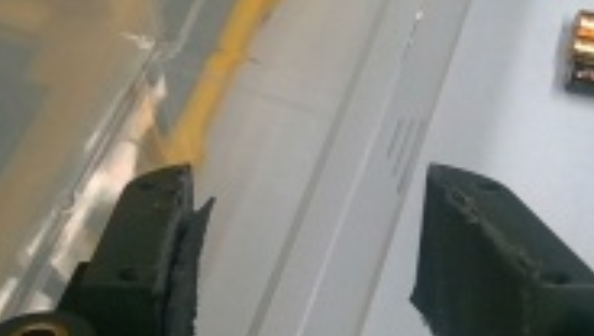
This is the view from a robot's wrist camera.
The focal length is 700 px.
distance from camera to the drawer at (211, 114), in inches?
Its depth is about 13 inches.
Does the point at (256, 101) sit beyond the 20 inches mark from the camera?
No
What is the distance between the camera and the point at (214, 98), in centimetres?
Close to 33 centimetres.
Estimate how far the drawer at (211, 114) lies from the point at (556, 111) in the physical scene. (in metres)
It's about 0.16 metres.
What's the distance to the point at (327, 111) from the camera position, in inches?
I'd estimate 13 inches.
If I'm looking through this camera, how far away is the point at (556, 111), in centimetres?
The point at (556, 111) sits about 34 centimetres away.
